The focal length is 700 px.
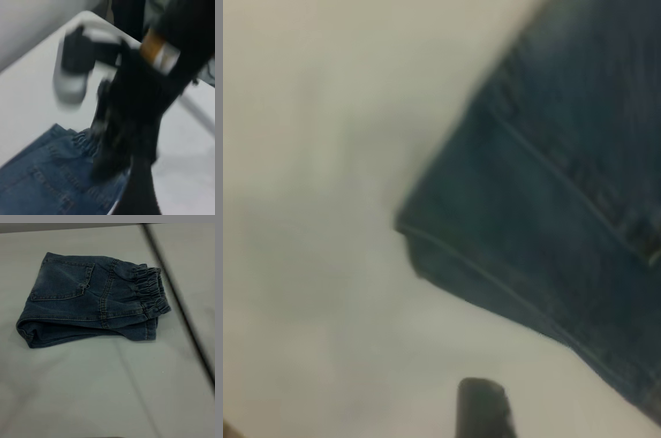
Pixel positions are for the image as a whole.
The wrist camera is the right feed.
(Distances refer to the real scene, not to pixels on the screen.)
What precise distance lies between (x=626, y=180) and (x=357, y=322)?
180 millimetres

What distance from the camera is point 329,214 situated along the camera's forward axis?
17.42 inches

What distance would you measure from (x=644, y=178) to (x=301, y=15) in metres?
0.228

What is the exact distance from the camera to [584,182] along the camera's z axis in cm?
39.1

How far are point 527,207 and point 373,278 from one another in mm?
106

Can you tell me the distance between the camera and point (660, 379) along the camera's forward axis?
0.384m

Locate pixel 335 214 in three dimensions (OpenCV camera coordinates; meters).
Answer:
(-0.068, -0.003, 0.441)

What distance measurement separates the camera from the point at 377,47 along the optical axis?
42.5cm

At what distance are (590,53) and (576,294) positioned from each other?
13.0cm

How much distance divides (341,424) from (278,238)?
0.417ft

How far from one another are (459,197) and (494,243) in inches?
1.32

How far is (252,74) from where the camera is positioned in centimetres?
45.2

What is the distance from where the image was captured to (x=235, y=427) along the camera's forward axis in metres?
0.464

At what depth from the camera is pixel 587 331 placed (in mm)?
393

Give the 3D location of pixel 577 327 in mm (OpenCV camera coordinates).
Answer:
(74, 60, 394)

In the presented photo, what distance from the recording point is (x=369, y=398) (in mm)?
434

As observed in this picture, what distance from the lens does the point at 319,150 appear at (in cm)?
44.2

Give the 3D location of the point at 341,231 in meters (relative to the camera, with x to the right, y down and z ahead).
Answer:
(-0.063, 0.008, 0.440)
